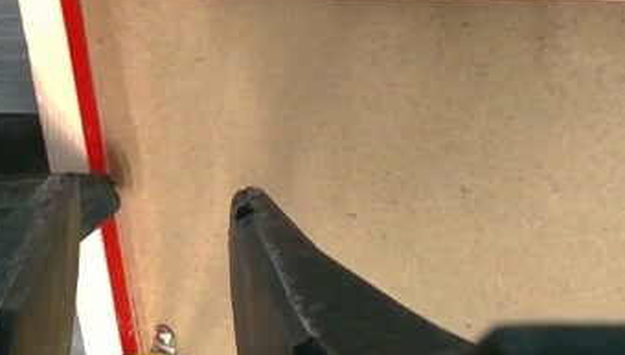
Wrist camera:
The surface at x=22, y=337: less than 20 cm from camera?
Yep.

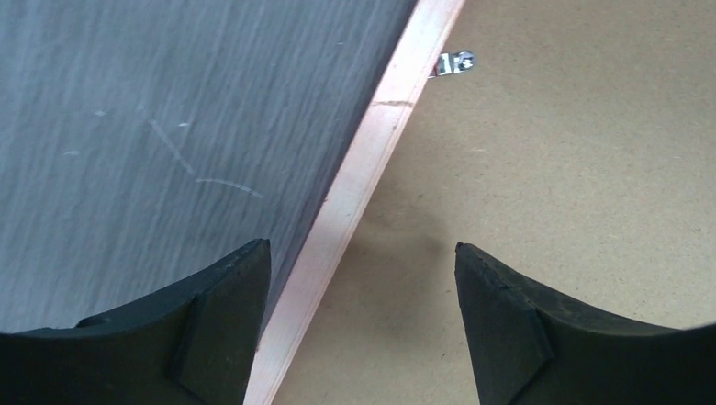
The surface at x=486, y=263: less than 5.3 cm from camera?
Nope.

